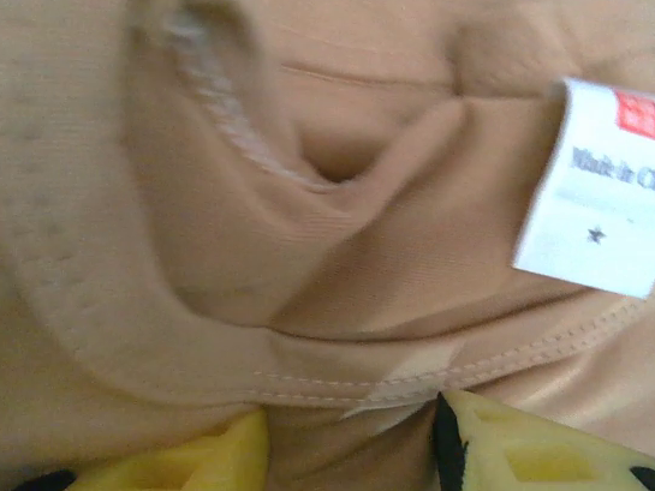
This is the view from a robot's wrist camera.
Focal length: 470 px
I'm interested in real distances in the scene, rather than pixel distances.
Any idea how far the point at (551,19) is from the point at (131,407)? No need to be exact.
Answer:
116 mm
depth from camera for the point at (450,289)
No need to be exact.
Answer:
That's 91 mm.
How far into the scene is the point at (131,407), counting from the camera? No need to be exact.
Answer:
The depth is 76 mm.
